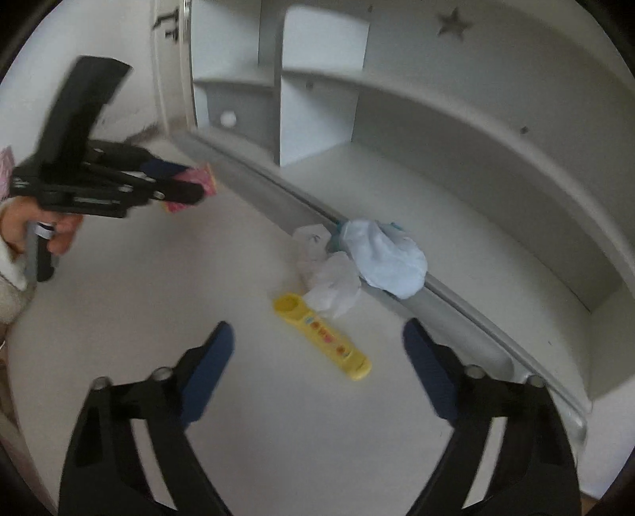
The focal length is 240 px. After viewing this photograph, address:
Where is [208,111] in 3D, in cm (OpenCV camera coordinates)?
(-21.3, -29.2, 37.1)

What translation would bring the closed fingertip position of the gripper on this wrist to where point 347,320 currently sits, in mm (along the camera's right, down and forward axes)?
(20, 6, 47)

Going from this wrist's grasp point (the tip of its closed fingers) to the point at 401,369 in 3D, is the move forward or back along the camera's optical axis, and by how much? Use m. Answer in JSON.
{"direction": "forward", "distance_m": 0.023}

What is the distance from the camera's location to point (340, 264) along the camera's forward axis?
182mm

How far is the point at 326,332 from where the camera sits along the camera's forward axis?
0.529 ft

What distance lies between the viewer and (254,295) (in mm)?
182

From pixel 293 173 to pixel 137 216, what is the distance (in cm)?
20.2

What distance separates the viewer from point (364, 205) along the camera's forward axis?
10.37 inches

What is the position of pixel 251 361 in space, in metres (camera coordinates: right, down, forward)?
(-0.045, 0.065, 0.149)

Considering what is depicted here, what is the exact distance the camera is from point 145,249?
0.20m

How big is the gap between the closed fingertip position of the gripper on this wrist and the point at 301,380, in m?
0.04

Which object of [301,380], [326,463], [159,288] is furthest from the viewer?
[159,288]

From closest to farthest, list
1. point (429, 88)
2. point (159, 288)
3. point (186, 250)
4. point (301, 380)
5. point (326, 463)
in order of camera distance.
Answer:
point (326, 463) → point (301, 380) → point (159, 288) → point (186, 250) → point (429, 88)

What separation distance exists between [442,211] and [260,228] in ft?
0.74

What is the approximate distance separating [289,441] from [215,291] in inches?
4.86

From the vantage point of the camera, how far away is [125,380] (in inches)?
4.78

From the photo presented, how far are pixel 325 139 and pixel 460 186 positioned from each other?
0.21 m

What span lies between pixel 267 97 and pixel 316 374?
0.32 meters

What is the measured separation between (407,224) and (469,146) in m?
0.15

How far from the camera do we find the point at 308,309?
0.565 feet

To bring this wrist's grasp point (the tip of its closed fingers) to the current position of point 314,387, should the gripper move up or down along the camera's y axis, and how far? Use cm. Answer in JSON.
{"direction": "down", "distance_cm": 4.3}

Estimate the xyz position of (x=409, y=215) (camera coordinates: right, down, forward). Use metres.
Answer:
(0.105, -0.055, 0.264)

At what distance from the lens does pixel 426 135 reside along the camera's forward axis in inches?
11.27

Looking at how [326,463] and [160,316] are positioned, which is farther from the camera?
[160,316]

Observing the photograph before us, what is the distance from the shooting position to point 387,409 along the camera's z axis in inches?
5.27

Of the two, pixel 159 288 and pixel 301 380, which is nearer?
pixel 301 380

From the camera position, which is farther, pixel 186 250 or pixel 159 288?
pixel 186 250
